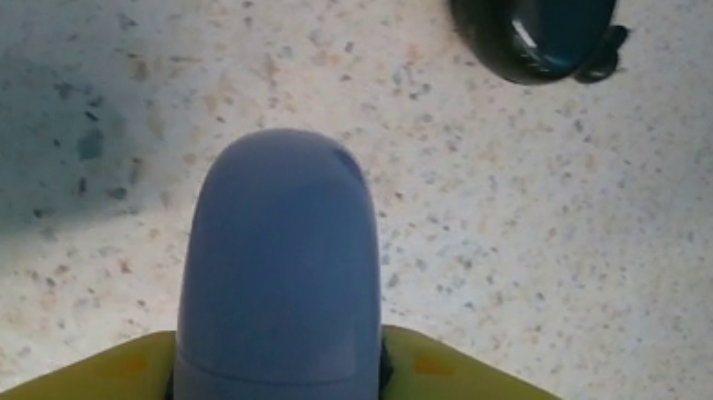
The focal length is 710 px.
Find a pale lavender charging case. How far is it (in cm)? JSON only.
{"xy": [278, 313], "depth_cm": 6.3}
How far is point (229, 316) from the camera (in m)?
0.063
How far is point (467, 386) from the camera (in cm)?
7.2
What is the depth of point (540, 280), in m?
0.210
